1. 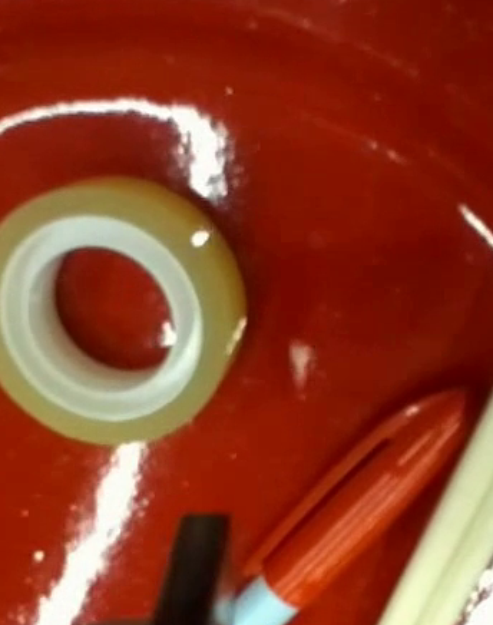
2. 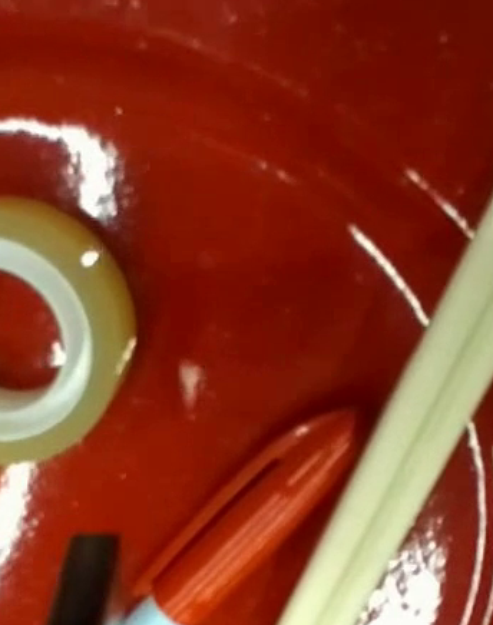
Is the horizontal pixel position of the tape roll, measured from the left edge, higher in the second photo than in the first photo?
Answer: no
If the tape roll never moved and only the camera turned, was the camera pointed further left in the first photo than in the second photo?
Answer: yes
